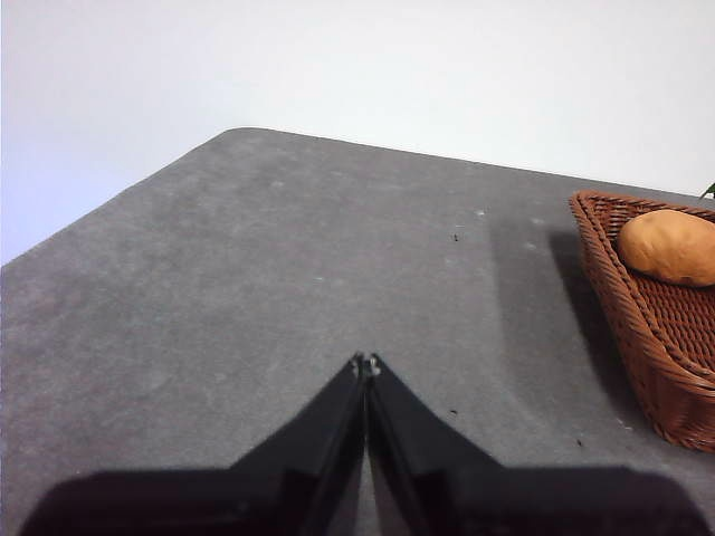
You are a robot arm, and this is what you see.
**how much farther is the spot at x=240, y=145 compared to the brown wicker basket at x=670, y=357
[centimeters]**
42.9cm

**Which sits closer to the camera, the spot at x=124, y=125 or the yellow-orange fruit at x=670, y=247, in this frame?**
The yellow-orange fruit at x=670, y=247

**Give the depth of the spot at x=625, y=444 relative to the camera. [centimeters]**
29.3cm

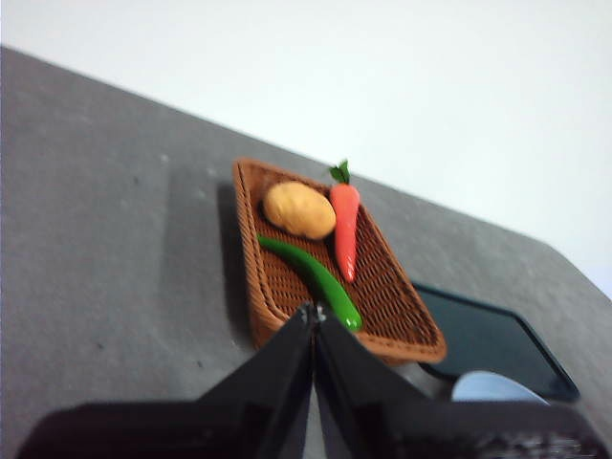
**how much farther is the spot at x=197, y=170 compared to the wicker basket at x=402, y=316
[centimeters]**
13.5cm

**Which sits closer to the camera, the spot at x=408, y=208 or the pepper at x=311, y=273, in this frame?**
The pepper at x=311, y=273

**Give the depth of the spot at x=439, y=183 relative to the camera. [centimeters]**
96.2cm

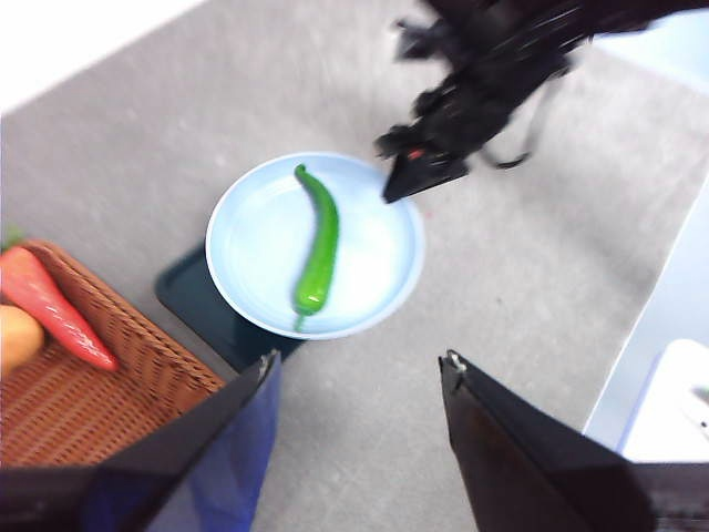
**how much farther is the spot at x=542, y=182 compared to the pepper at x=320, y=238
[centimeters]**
19.5cm

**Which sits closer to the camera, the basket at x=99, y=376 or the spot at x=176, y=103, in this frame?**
The basket at x=99, y=376

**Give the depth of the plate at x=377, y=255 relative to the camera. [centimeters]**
46.1cm

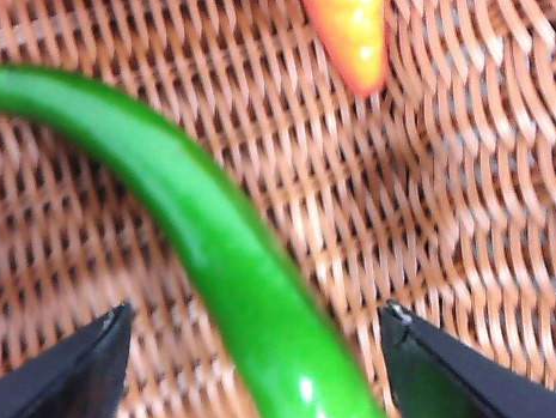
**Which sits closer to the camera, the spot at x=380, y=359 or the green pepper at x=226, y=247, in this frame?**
The green pepper at x=226, y=247

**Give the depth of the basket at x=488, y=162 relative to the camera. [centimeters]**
14.9cm

